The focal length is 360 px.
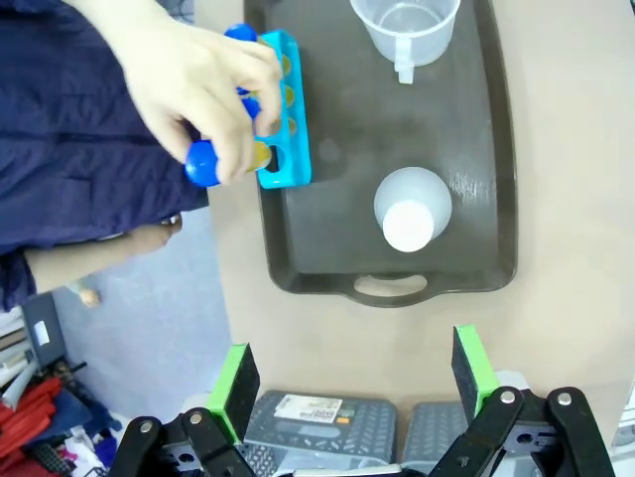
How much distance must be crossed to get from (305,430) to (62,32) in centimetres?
57.2

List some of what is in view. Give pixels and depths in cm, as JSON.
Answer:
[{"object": "tray", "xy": [397, 292], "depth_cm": 42.0}]

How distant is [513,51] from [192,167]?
0.356 m

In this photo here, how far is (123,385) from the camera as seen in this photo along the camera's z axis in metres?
2.008

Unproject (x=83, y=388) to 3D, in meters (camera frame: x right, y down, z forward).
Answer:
(-1.820, 1.106, 2.200)

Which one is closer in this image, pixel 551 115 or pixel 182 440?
pixel 182 440

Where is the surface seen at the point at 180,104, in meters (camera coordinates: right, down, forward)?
(-0.088, -0.088, 0.204)

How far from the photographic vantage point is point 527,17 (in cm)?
30.6

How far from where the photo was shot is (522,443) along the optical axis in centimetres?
8.4

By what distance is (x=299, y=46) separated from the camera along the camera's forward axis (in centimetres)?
38.5

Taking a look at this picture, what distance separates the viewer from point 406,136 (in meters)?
0.377

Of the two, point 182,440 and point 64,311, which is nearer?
point 182,440

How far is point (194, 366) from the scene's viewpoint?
175.8 centimetres

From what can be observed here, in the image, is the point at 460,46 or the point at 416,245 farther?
the point at 460,46

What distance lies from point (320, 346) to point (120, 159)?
0.370 metres

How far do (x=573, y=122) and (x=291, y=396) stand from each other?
1.675 feet

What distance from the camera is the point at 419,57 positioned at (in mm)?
315

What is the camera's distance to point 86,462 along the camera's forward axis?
204.6cm
